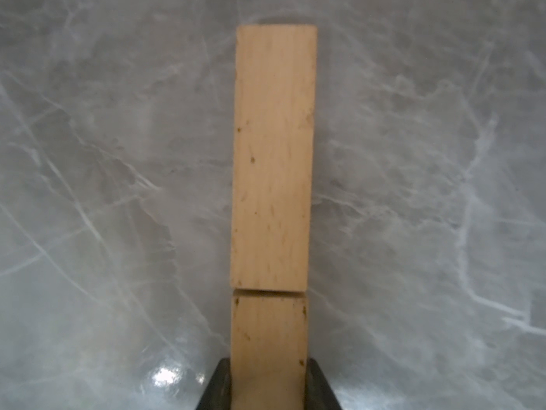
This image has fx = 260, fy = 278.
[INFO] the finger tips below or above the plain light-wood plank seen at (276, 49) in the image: Below.
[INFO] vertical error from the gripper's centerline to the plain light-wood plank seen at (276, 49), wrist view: Up: 97mm.
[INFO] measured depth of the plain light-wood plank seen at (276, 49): 78mm.
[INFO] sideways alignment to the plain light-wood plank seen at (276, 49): Right: 3mm.
